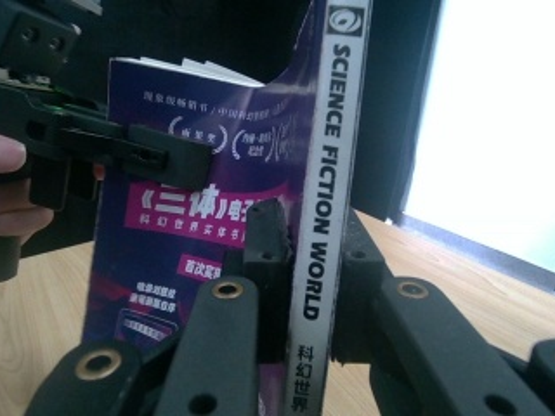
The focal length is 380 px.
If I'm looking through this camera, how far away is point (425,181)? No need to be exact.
1874 millimeters.

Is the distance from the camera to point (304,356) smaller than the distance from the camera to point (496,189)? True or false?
True.

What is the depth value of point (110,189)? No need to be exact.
191 millimeters.

